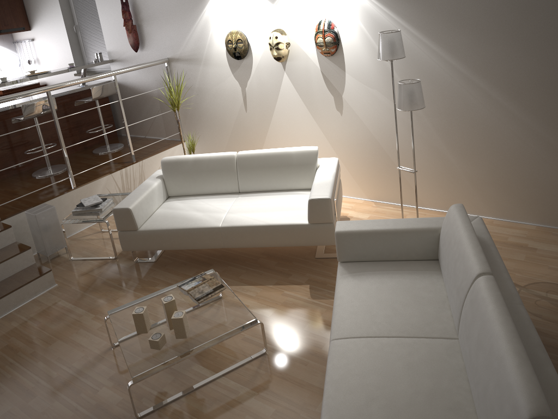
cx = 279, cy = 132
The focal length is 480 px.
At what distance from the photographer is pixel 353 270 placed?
2.86 meters

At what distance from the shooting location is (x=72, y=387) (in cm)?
279

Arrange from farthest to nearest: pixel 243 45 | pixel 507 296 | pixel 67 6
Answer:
pixel 67 6 → pixel 243 45 → pixel 507 296

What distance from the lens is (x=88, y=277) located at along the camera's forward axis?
3.98 m

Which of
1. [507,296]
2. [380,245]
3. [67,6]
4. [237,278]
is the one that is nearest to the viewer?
[507,296]

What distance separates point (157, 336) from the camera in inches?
104

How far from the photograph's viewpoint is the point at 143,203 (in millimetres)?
3977

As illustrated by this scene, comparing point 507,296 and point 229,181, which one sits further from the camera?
point 229,181

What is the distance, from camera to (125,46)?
6.13 meters

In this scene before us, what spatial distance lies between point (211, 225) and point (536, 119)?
2600 millimetres

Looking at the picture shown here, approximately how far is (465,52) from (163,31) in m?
3.45

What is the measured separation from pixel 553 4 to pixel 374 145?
184cm

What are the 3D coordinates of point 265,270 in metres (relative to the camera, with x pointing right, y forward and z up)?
(-0.10, 3.72, -1.07)

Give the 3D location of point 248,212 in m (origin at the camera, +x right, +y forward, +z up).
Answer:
(-0.25, 3.83, -0.64)

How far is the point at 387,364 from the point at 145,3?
4.84 m

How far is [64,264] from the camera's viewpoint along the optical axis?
4258mm

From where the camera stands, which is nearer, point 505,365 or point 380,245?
point 505,365

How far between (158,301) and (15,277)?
1.54 meters

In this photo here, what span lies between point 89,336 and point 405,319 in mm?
2140

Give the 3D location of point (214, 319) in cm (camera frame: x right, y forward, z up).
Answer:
(-38, 281, -110)

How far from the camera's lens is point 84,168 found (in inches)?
214

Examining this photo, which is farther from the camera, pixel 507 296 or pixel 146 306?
pixel 146 306

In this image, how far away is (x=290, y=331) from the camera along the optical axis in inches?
118
